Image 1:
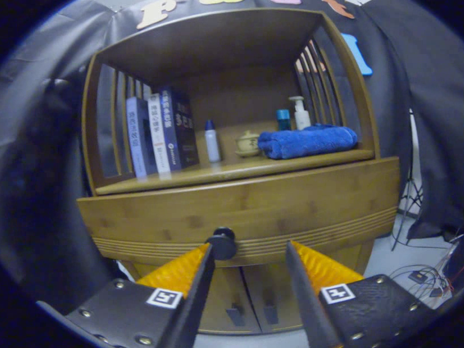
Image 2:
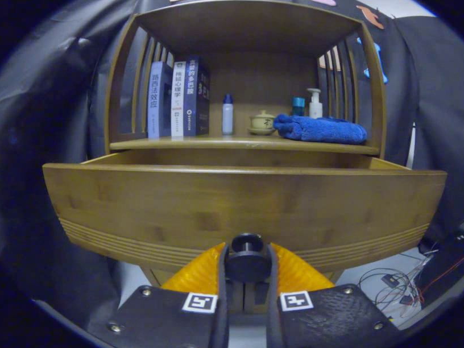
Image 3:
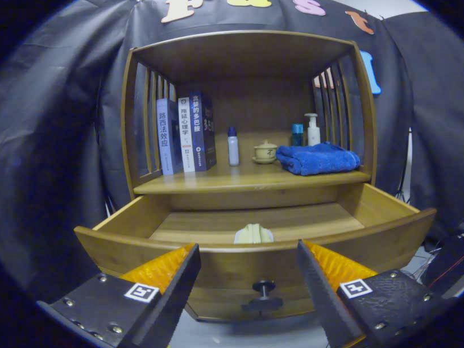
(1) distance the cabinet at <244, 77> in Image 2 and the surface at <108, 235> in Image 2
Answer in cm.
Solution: 65.7
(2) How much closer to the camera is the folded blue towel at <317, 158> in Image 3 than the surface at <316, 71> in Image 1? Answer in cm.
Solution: 6.0
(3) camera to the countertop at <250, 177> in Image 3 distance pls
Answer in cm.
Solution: 41.1
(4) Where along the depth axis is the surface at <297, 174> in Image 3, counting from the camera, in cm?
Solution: 40.5
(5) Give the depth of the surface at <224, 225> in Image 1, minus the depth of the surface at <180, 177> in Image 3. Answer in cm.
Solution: -19.9
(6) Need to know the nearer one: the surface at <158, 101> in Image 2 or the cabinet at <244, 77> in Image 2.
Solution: surface at <158, 101> in Image 2
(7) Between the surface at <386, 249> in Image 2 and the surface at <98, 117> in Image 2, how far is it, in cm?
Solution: 88.9
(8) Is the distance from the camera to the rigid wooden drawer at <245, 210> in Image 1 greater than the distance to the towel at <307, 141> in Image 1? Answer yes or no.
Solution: no
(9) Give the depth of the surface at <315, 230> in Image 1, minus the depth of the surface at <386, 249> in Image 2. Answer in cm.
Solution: 9.8
